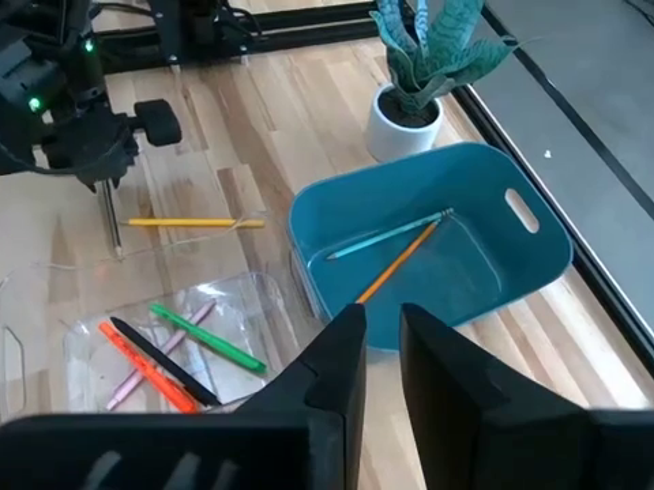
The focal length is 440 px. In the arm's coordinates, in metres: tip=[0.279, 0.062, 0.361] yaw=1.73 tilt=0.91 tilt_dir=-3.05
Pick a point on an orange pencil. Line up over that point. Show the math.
Orange pencil: at (169, 388)
Where the gripper would land: (320, 465)
Offset right in the picture: about -0.154 m
Offset up in the picture: about 0.066 m
Picture right, in the arm's axes = (cos(yaw), sin(yaw)) = (cos(1.73), sin(1.73)) = (-0.159, 0.987)
Picture up, in the arm's axes = (-sin(yaw), cos(yaw)) = (-0.987, -0.159)
Move = offset right * picture right + offset up * picture up = -0.154 * (-0.159, 0.987) + 0.066 * (-0.987, -0.159) = (-0.041, -0.162) m
Target = tip + move = (0.279, 0.062) + (-0.041, -0.162) = (0.238, -0.100) m
Length of the move = sqrt((-0.041)^2 + (-0.162)^2) = 0.167 m
Lined up before moving (within 0.02 m)? 0.167 >= 0.02, so no
